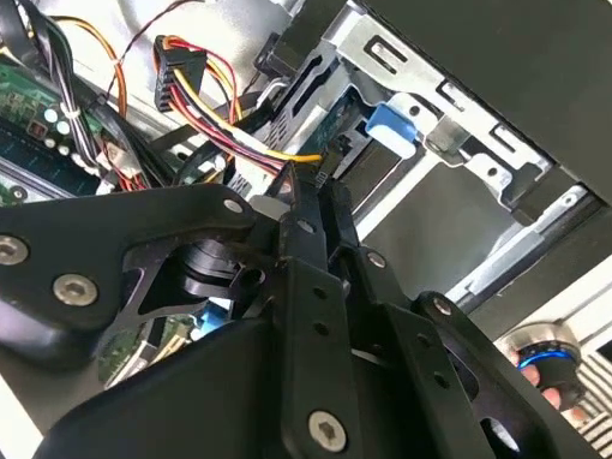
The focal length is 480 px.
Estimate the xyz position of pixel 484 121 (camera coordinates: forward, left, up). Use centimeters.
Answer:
(14.0, -5.1, 3.1)

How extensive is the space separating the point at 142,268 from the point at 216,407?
3.6 centimetres

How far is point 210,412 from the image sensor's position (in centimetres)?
6.5

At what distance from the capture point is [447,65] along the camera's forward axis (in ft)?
0.412

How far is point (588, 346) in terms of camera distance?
0.450m

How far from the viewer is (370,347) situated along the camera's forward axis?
101mm

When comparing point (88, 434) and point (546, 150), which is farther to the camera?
point (546, 150)

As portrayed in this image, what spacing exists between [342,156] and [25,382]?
0.118m

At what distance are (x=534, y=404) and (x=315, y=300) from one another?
0.051 metres

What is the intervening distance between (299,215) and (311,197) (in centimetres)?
1.4

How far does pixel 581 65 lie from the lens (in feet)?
0.419

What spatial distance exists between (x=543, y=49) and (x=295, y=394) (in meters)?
0.110

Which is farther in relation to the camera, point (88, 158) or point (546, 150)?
point (88, 158)

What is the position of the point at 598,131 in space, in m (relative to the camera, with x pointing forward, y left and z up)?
(0.138, -0.083, 0.028)

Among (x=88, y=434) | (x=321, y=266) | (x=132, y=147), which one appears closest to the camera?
(x=88, y=434)

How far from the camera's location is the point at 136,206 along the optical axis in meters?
0.092

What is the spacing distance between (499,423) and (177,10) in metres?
0.266

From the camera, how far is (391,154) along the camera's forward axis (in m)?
0.162

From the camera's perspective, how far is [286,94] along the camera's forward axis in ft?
0.705

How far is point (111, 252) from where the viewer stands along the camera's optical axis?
0.078 metres

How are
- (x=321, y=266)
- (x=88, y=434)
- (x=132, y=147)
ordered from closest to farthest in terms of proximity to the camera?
(x=88, y=434) → (x=321, y=266) → (x=132, y=147)

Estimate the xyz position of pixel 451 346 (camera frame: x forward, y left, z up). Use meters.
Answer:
(0.111, -0.033, -0.027)

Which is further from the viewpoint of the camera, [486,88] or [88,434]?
[486,88]
